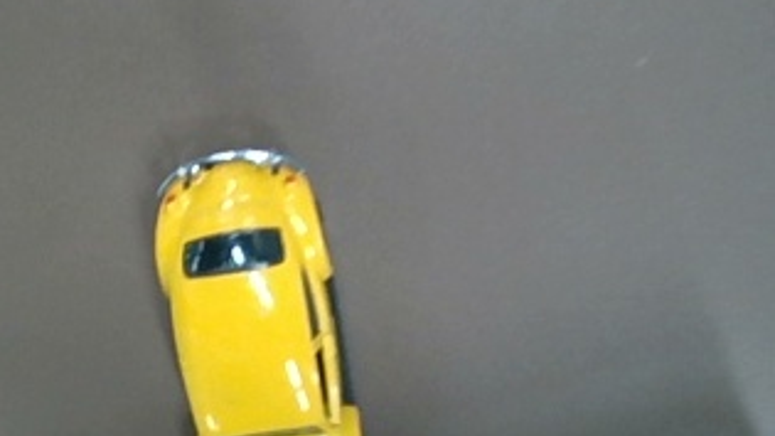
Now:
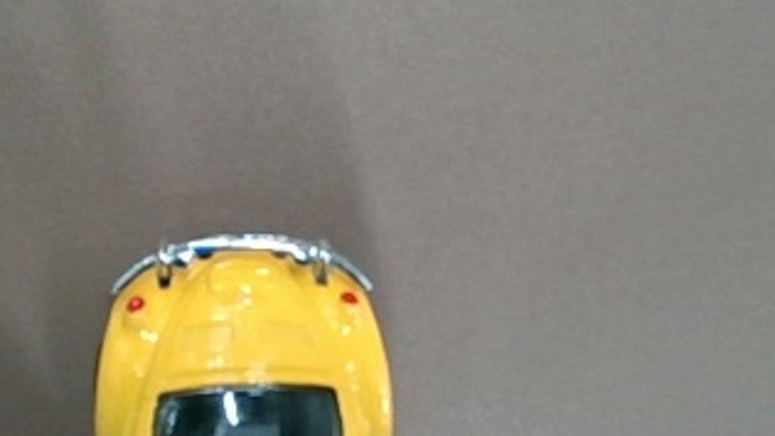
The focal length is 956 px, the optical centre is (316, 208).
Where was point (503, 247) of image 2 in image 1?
[387, 150]
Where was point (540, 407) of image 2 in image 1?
[427, 247]
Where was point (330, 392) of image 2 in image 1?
[268, 240]
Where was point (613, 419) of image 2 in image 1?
[477, 250]
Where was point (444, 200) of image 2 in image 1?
[345, 126]
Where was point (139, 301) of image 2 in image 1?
[172, 197]
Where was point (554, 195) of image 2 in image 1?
[415, 113]
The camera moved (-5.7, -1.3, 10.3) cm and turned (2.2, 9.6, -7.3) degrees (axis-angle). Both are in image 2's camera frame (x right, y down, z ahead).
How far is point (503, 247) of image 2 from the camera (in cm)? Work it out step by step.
Match in image 1: (387, 150)
Lens distortion: small
Without the rotation = (387, 150) rotated by (-2.2, -9.6, 7.3) degrees = (231, 186)
Shift in x = 231 - 503 = -272 px
Pixels from centre = 231 - 316 = -85 px
Depth = (focal length · move right - pixels from centre · move ahead) / shift = (956 · (-5.7) - (-85) · 10.3) / (-272) = (-5449.2 - (-875.5)) / (-272) = -4573.7 / (-272) = 16.8 cm
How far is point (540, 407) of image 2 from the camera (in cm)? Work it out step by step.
Match in image 1: (427, 247)
Lens distortion: small
Without the rotation = (427, 247) rotated by (-2.2, -9.6, 7.3) degrees = (259, 287)
Shift in x = 259 - 540 = -281 px
Pixels from centre = 259 - 316 = -57 px
Depth = (focal length · move right - pixels from centre · move ahead) / shift = (956 · (-5.7) - (-57) · 10.3) / (-281) = (-5449.2 - (-587.1)) / (-281) = -4862.1 / (-281) = 17.3 cm
